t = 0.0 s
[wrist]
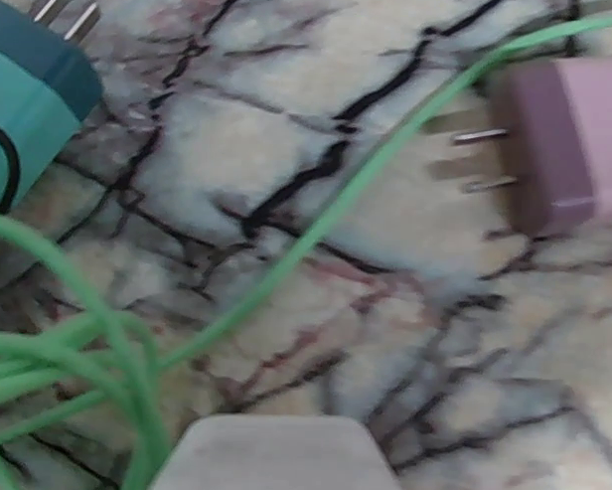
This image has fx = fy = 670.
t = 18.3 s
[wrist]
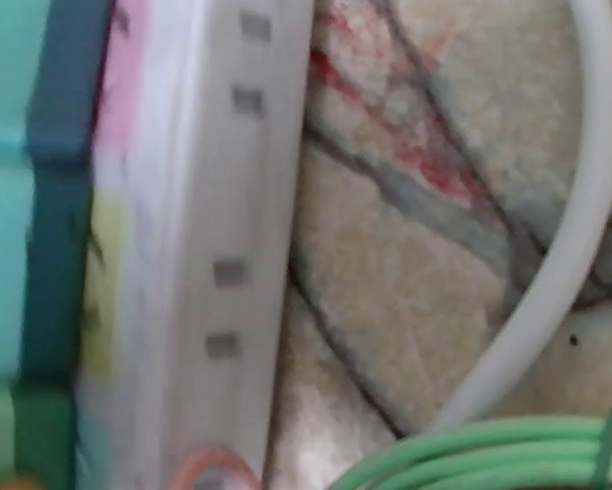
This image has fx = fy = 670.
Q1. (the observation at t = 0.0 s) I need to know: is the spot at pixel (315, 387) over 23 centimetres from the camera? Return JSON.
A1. {"estimate": false}

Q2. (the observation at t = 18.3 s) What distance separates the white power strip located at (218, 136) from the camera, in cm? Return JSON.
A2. {"estimate_cm": 10.6}

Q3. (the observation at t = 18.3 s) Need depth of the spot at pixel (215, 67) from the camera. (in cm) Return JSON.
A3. {"estimate_cm": 10.4}

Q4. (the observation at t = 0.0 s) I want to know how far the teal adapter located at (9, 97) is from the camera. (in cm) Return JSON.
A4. {"estimate_cm": 15.5}

